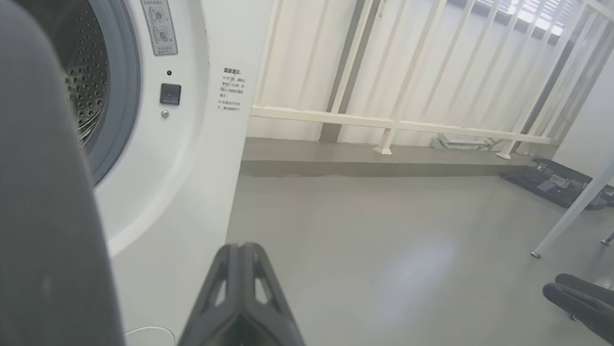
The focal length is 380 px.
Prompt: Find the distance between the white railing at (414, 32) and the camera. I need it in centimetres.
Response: I'd estimate 162.9 centimetres.

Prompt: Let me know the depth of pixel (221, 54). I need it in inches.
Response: The depth is 15.4 inches.

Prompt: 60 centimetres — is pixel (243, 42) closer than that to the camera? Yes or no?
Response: Yes.

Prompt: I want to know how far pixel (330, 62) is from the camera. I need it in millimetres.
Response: Somewhere near 1573 millimetres.

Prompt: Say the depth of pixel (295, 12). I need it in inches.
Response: 54.6 inches or so.

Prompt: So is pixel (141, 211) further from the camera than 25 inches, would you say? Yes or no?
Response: No.

